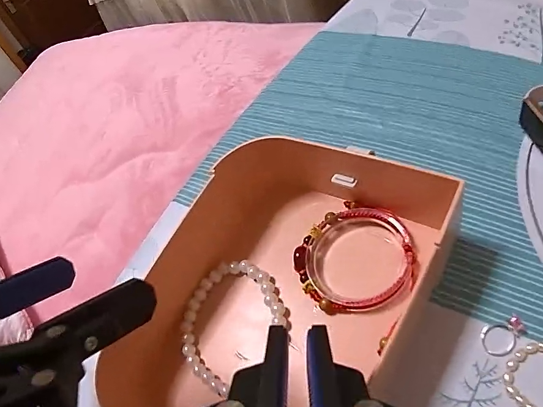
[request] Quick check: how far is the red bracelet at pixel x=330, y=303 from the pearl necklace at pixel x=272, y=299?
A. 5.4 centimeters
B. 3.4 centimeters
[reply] B
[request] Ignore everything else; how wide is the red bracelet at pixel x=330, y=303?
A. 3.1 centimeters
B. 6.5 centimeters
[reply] B
